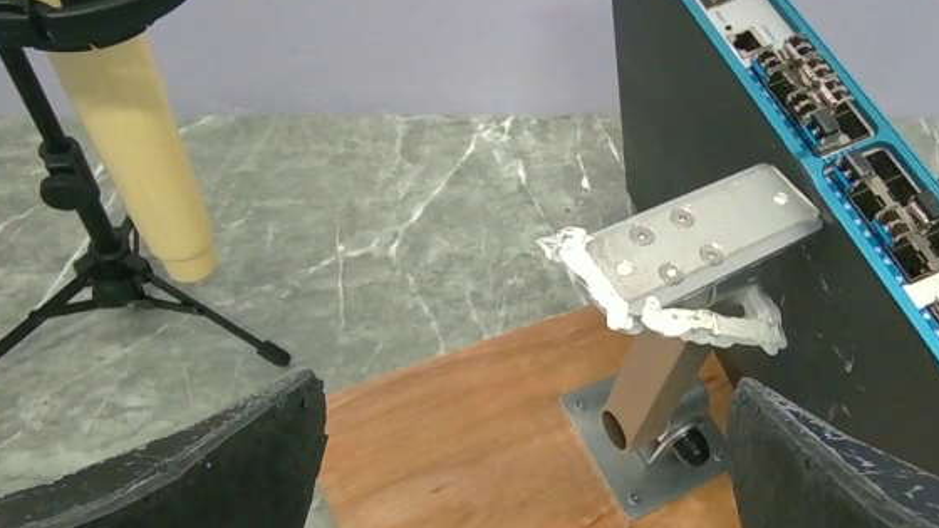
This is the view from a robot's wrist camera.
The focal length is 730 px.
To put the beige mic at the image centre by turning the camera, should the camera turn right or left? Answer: left
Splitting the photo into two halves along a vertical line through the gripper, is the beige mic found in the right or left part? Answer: left
